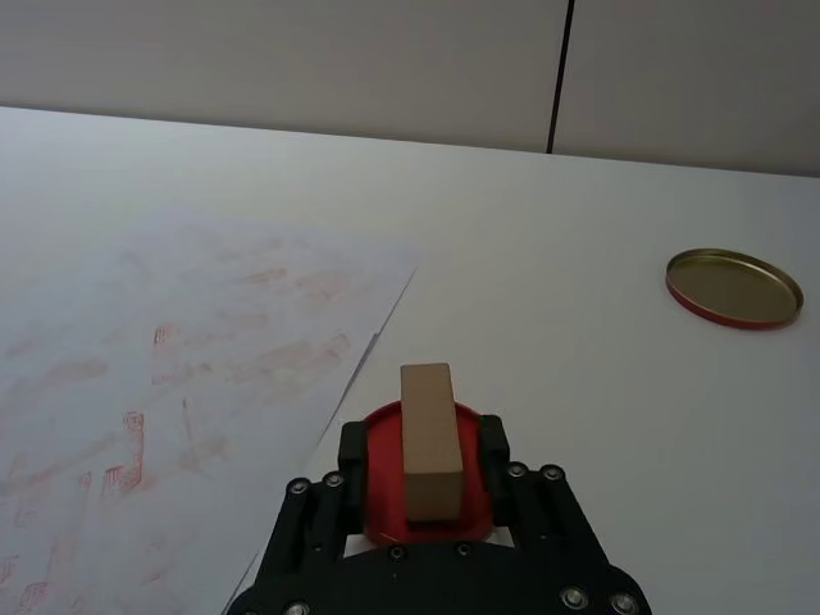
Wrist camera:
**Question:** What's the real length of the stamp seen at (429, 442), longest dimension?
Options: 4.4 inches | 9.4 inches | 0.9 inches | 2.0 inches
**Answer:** 2.0 inches

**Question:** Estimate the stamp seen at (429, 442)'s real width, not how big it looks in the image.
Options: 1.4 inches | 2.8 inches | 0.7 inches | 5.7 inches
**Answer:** 0.7 inches

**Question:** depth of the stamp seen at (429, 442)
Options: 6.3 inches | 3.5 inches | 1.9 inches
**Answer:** 6.3 inches

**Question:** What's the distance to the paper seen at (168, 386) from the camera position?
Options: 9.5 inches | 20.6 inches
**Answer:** 9.5 inches

